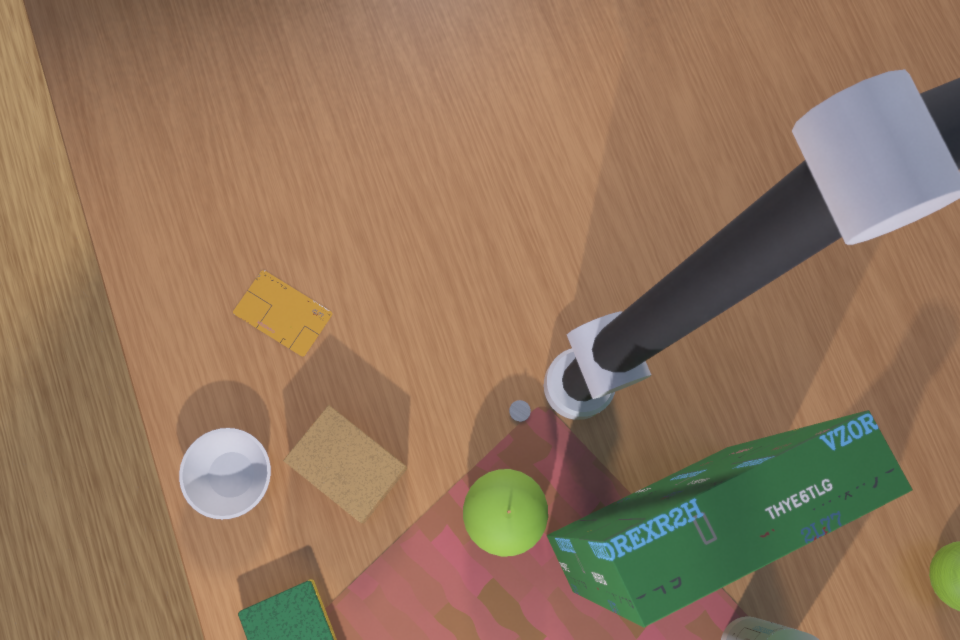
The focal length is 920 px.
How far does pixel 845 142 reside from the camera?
381 millimetres

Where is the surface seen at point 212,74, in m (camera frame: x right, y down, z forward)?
(-0.285, -0.261, 0.978)

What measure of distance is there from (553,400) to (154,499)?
3.499 ft

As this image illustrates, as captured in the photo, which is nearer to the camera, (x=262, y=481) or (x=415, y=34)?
(x=262, y=481)

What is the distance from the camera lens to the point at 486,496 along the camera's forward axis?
829 mm

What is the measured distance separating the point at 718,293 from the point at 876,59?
2.095 ft

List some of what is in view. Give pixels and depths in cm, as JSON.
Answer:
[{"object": "card", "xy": [282, 313], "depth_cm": 92.5}, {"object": "box", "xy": [345, 464], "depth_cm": 85.2}]

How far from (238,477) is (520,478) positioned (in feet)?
0.897

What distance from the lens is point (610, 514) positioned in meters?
0.772

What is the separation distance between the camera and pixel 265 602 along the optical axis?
0.841m

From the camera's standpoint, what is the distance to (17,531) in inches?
65.29

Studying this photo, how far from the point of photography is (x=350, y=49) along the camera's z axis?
992mm

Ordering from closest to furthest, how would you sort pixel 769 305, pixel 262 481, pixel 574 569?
1. pixel 574 569
2. pixel 262 481
3. pixel 769 305

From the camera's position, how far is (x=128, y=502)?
5.506 ft

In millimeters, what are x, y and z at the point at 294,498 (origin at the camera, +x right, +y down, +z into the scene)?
(-179, 172, 887)

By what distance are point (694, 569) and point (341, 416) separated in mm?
388

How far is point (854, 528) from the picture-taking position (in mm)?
906

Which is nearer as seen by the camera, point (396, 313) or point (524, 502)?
point (524, 502)
